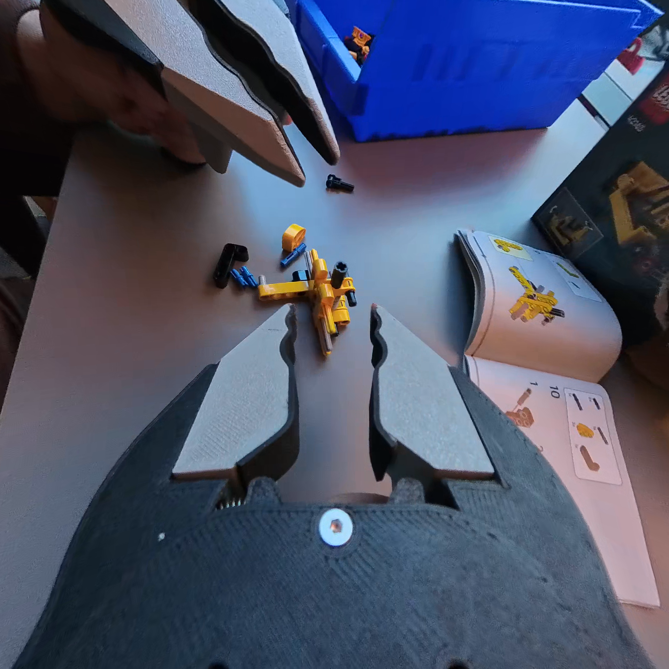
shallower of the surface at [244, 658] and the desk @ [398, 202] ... surface at [244, 658]
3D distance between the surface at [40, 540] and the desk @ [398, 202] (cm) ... 29.9
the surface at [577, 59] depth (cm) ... 26.5
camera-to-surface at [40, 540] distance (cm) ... 11.9
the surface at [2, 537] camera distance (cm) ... 11.7
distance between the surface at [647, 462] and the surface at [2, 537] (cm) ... 34.7
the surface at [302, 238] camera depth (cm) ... 21.0
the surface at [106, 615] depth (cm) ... 4.0
